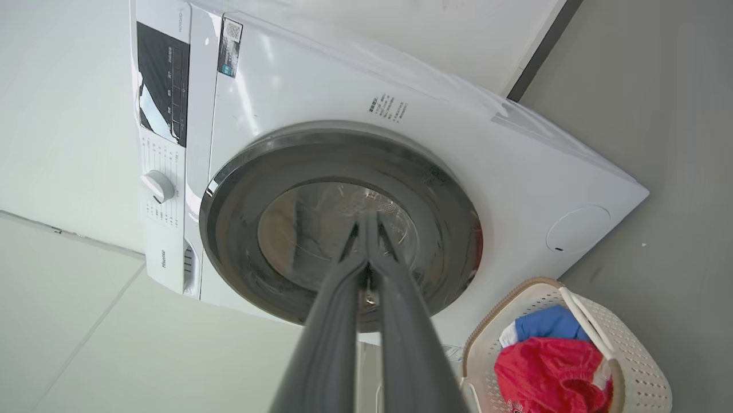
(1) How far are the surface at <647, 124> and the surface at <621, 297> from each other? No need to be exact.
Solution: 333 mm
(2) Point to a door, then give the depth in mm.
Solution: <286, 230>, 542 mm
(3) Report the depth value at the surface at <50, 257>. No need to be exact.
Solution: 1197 mm
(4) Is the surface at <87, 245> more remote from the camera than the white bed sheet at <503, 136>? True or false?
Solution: Not in frame
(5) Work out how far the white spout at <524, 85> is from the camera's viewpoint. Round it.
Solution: No white spout in this image
